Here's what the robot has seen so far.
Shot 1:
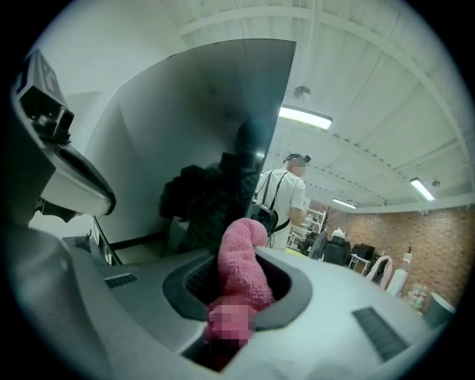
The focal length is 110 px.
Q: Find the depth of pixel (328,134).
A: That's 167 cm.
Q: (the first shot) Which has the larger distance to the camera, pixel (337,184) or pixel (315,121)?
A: My answer is pixel (337,184).
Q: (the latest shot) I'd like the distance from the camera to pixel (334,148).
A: Roughly 191 cm from the viewpoint.
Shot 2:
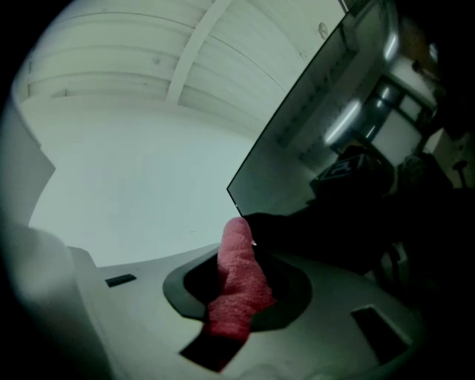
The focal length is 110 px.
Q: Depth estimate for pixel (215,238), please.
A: Close to 23 cm.
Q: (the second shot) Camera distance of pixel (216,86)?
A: It's about 90 cm away.
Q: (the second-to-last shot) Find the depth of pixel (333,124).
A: Looks like 141 cm.
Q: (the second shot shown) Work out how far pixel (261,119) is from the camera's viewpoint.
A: About 143 cm.
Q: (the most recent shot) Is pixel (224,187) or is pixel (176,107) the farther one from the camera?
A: Pixel (176,107) is the farther one.
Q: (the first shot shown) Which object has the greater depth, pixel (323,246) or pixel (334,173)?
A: Pixel (334,173) is the farther one.
